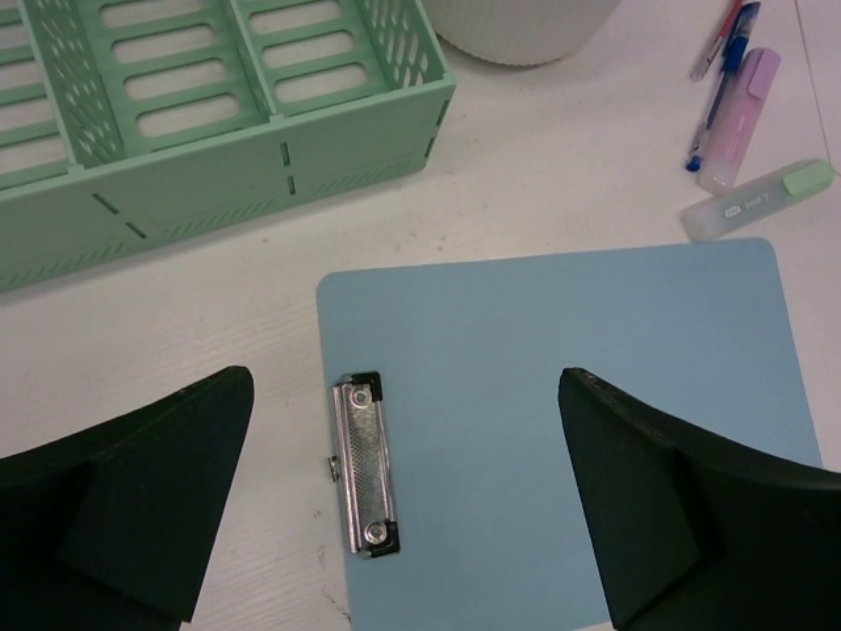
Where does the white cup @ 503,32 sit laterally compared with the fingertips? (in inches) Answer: Right by 2.0 in.
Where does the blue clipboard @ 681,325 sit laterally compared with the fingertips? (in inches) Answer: Right by 6.7 in.
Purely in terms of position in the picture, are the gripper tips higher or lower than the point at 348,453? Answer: Higher.
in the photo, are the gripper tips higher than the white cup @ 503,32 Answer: No.
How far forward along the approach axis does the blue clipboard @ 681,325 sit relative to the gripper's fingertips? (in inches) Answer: 4.9 in.
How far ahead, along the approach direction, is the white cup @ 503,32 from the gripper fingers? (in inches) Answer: 8.9 in.
